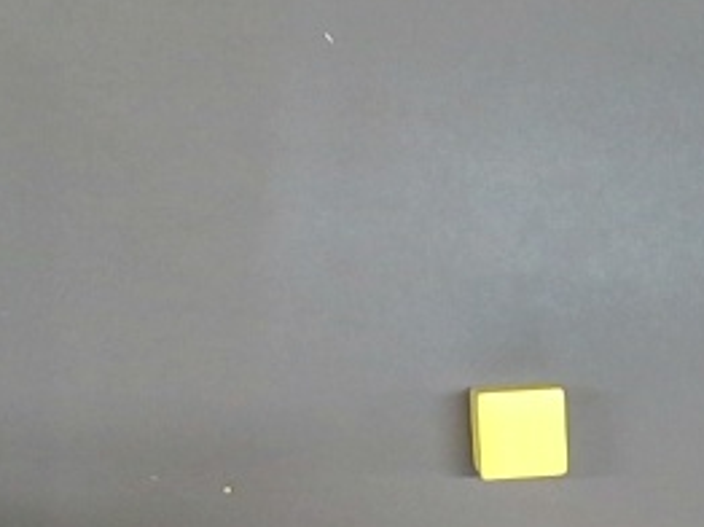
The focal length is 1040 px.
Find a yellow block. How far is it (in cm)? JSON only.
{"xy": [514, 420], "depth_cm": 58.5}
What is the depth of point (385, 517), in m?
0.64
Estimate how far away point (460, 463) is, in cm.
63.6
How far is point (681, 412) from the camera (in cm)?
63.5
